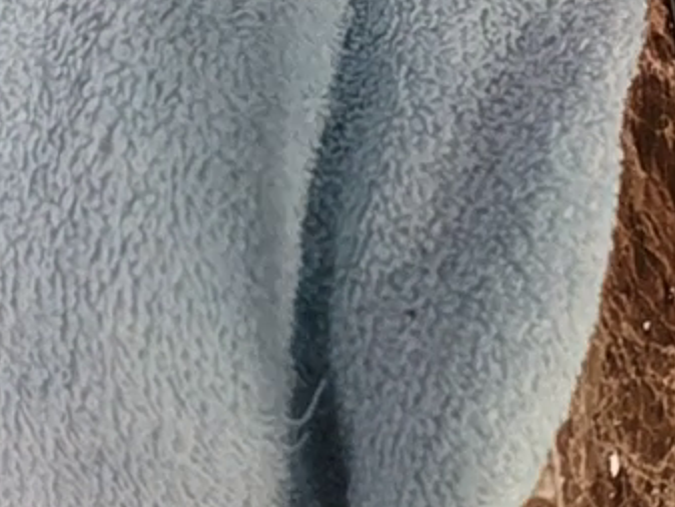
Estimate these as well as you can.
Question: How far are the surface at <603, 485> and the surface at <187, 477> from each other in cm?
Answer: 9.8 cm.

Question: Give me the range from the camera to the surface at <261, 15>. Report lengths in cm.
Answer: 9.6 cm.

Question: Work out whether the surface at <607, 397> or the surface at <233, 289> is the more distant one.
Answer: The surface at <607, 397>.

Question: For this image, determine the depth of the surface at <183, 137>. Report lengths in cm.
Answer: 8.9 cm.

